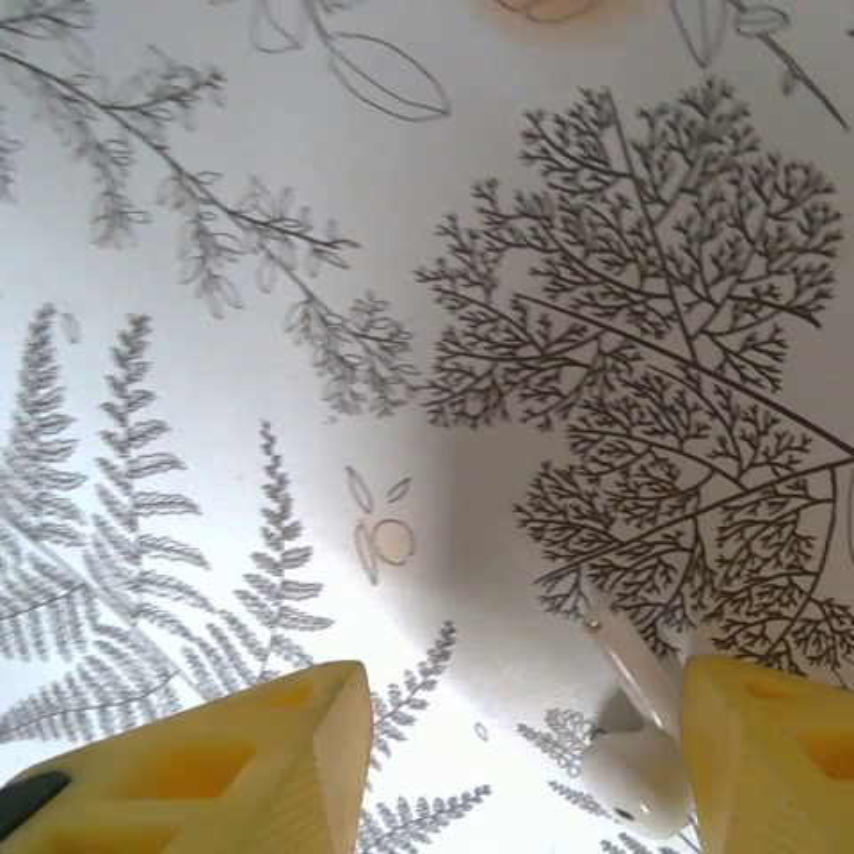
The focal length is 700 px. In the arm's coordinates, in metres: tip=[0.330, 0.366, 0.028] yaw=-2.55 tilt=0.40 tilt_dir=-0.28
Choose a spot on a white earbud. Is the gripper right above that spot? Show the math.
White earbud: pixel (637, 778)
Spot straight below the gripper: (546, 650)
Gap right in the image ≈ 0.014 m
Gap up in the image ≈ -0.020 m
Image right, in the arm's axes = (cos(yaw), sin(yaw)) = (cos(-2.55), sin(-2.55)) = (-0.830, -0.558)
Image up, in the arm's axes = (-sin(yaw), cos(yaw)) = (0.558, -0.830)
Move = gap right · image right + gap up · image up = 0.014 · (-0.830, -0.558) + (-0.020) · (0.558, -0.830) = (-0.023, 0.009) m
New position = tip + move = (0.330, 0.366) + (-0.023, 0.009) = (0.307, 0.375) m
Length of the move = √((-0.023)² + 0.009²) = 0.025 m
Lined up (within 0.02 m)? 0.025 ≥ 0.02, so no
